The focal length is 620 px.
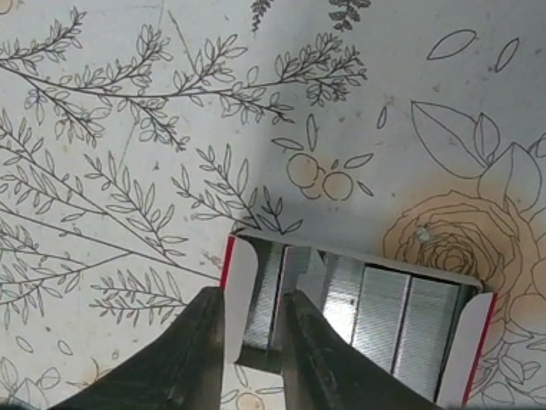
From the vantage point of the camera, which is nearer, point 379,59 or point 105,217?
point 379,59

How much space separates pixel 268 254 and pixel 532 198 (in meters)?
0.07

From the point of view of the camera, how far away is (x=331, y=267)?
0.17 meters

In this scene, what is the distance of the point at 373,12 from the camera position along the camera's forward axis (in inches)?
6.24

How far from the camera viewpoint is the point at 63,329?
20.1cm

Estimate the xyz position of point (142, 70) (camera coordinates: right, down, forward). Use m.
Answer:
(-0.037, -0.038, 0.175)

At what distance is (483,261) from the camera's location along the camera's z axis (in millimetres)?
167

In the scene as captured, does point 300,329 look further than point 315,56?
No

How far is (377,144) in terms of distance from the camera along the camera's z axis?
0.17 metres

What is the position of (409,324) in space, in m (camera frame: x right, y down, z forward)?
(0.036, 0.032, 0.163)

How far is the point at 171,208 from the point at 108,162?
23 millimetres

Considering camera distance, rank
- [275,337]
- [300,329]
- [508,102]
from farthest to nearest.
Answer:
[275,337], [508,102], [300,329]

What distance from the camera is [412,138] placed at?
164 mm

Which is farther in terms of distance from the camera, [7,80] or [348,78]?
[7,80]

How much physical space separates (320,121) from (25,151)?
9.2cm

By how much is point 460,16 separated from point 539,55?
21 mm

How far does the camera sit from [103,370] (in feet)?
0.66

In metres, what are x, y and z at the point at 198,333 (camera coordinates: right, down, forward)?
(-0.013, 0.023, 0.109)

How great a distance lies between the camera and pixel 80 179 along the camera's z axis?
0.19 m

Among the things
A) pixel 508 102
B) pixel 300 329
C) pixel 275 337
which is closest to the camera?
pixel 300 329

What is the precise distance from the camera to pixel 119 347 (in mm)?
198

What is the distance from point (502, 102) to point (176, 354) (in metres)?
0.10
